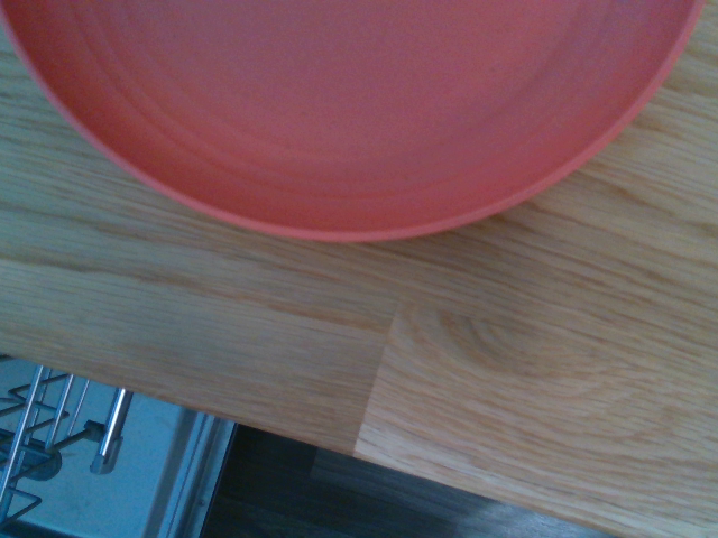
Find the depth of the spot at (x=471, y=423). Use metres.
0.21
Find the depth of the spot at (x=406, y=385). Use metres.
0.21
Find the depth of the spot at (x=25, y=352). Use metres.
0.21
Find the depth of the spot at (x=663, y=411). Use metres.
0.21
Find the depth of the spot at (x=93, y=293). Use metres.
0.21
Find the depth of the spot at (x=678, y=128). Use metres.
0.21
